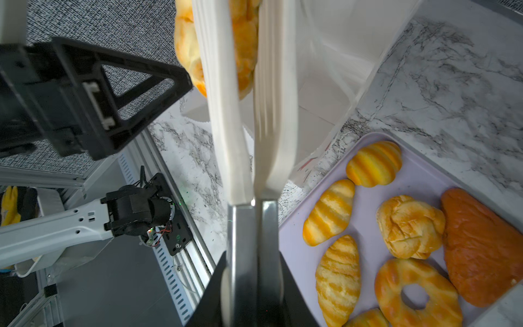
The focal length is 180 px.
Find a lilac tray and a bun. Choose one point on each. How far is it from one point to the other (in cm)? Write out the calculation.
Lilac tray: at (420, 181), depth ≈ 31.1 cm
Bun: at (411, 223), depth ≈ 27.2 cm
Difference across the image ≈ 7.2 cm
Depth difference = 31.1 - 27.2 = 3.9 cm
Straight-line distance = sqrt(difference across the image^2 + depth difference^2) = sqrt(7.2^2 + 3.9^2) = 8.2 cm
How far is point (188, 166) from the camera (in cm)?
48.6
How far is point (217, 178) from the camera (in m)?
0.449
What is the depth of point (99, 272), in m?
0.518
